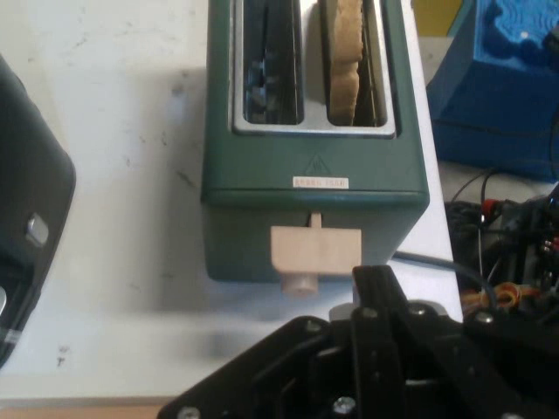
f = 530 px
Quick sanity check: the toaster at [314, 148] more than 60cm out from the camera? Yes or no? No
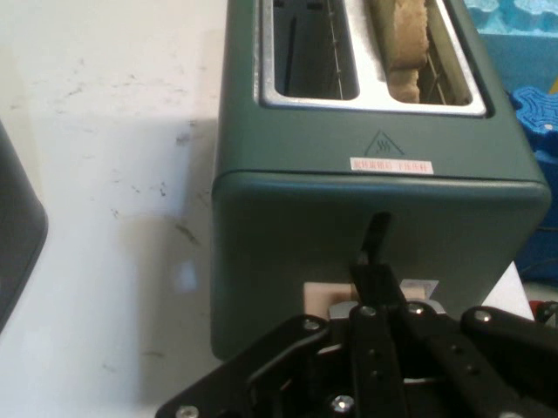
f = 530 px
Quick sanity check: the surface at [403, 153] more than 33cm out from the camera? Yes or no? No
